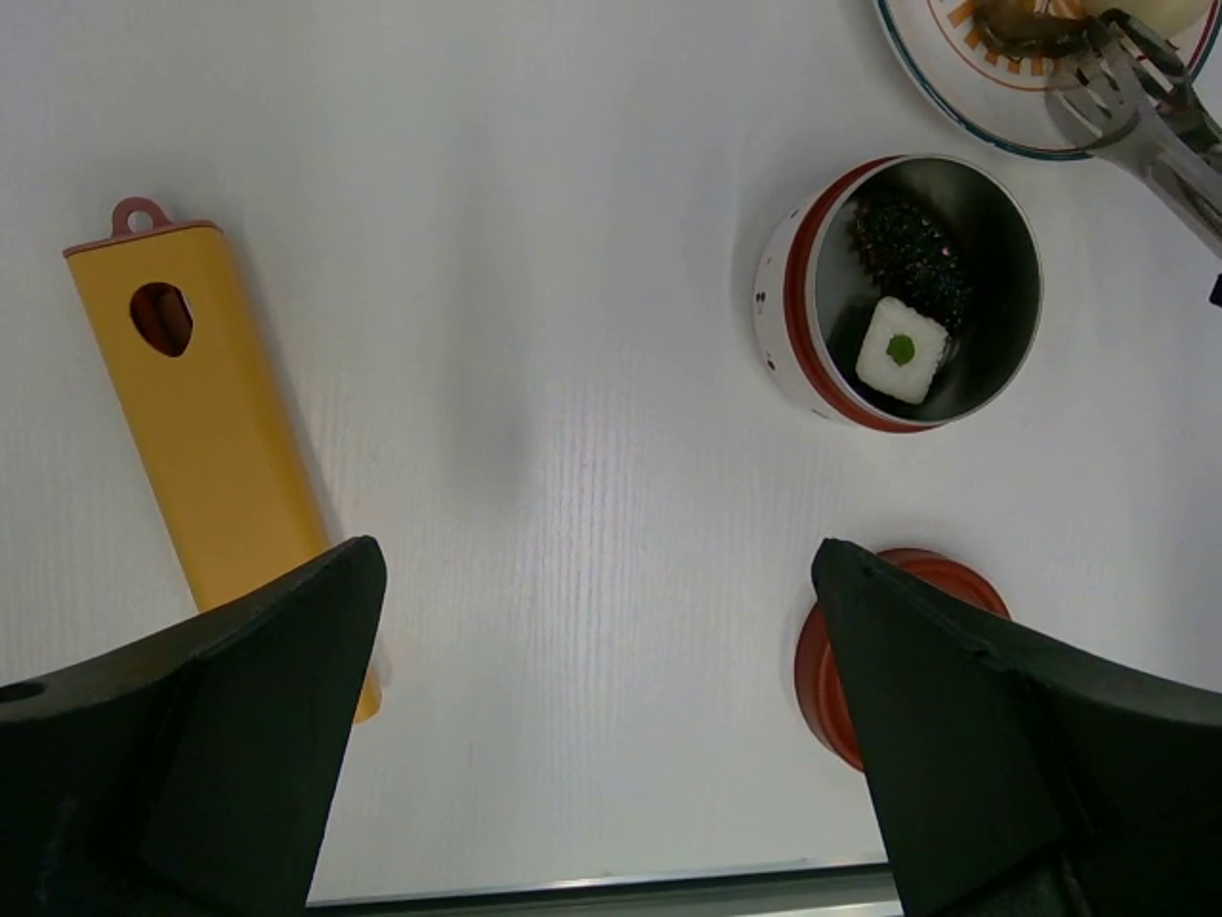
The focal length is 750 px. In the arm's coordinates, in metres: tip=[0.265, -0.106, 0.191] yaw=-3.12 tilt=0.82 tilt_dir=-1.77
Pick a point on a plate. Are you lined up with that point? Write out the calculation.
Plate: pixel (990, 94)
Where the gripper would land if it went straight down: (511, 480)
Gap right in the picture ~ 0.225 m
Gap up in the picture ~ 0.185 m
Picture right, in the arm's axes = (cos(yaw), sin(yaw)) = (cos(-3.12), sin(-3.12)) = (-1.000, -0.022)
Picture up, in the arm's axes = (-sin(yaw), cos(yaw)) = (0.022, -1.000)
Move = gap right * picture right + gap up * picture up = 0.225 * (-1.000, -0.022) + 0.185 * (0.022, -1.000) = (-0.221, -0.190) m
Goal = tip + move = (0.265, -0.106) + (-0.221, -0.190) = (0.044, -0.296) m
Length of the move = sqrt((-0.221)**2 + (-0.190)**2) = 0.291 m
Lined up (within 0.02 m)? 0.291 >= 0.02, so no
